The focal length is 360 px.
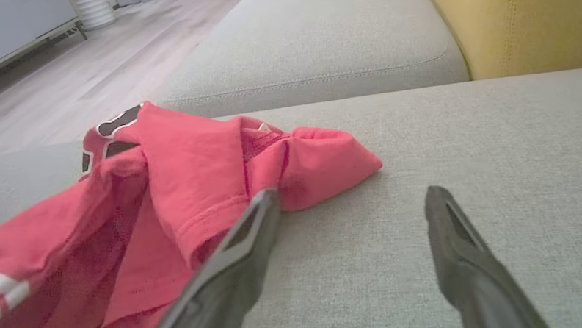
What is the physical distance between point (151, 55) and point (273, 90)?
72.91 inches

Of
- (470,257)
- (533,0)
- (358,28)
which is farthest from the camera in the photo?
(358,28)

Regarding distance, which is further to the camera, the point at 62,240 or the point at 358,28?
the point at 358,28

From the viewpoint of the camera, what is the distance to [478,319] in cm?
6.4

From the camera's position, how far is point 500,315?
0.061 meters

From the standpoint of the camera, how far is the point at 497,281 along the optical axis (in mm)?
67

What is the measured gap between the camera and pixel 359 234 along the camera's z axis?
0.779 feet

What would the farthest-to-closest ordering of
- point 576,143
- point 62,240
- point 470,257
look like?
1. point 576,143
2. point 62,240
3. point 470,257

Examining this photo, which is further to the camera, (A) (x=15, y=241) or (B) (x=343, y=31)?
(B) (x=343, y=31)

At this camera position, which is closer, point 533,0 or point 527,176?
point 527,176

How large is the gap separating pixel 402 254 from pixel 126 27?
10.773 feet

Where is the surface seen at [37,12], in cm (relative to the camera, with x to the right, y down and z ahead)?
(-165.4, -99.3, 260.5)

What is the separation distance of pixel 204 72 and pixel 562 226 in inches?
23.88

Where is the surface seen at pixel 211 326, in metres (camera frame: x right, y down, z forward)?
(-0.015, 0.031, 0.070)

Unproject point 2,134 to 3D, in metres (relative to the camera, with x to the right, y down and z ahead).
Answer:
(-1.264, -0.130, 1.762)

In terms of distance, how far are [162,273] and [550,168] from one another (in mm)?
274

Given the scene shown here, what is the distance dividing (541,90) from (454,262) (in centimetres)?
34.9

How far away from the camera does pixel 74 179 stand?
1.383 feet

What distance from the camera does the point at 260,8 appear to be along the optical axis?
900 millimetres

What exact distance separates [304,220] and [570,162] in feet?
0.658

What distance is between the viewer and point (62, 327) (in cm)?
23.3

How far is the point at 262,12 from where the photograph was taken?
0.868 m

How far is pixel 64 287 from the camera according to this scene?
23.1 cm
